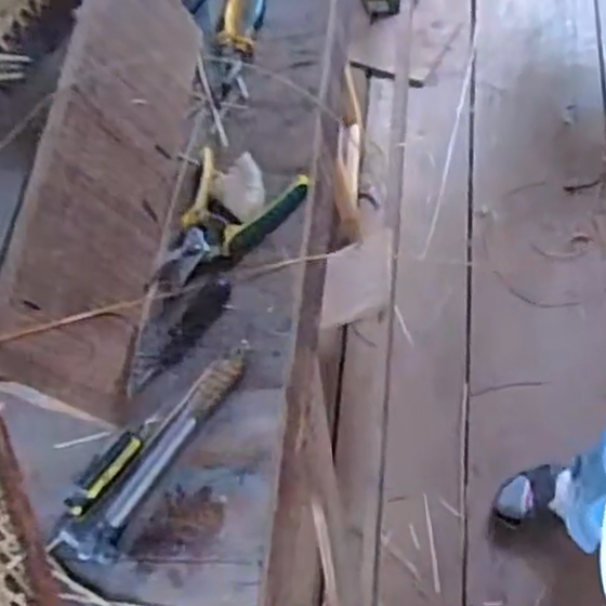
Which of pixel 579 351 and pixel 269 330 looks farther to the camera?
pixel 579 351

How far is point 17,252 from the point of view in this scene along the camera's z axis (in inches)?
27.61

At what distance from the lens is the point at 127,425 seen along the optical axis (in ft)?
2.517

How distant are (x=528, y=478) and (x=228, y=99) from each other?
0.808 metres

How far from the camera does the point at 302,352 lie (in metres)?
0.782

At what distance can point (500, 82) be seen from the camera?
161.6 cm

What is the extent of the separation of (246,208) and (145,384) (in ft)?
0.684

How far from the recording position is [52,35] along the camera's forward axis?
2.962 ft

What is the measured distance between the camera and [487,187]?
1559mm

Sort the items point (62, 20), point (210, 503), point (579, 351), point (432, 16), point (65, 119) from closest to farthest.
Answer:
point (210, 503), point (65, 119), point (62, 20), point (579, 351), point (432, 16)

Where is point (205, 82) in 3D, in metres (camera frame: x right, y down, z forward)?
(-0.105, -0.256, 0.927)

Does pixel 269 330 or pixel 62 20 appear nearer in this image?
pixel 269 330

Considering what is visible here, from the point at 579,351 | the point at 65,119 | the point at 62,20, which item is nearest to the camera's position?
the point at 65,119

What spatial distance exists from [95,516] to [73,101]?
0.398 m

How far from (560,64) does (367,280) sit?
0.736m

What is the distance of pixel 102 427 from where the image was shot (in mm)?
764

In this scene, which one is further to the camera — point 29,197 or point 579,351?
point 579,351

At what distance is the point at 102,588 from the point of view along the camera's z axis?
699 mm

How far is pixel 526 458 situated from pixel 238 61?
0.831m

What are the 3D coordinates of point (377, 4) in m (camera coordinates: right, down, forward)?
(0.183, -0.688, 1.771)

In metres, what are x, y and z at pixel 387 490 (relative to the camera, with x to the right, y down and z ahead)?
(0.157, 0.332, 1.326)

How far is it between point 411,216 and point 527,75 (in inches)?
16.55

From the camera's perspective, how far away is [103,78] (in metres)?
0.832
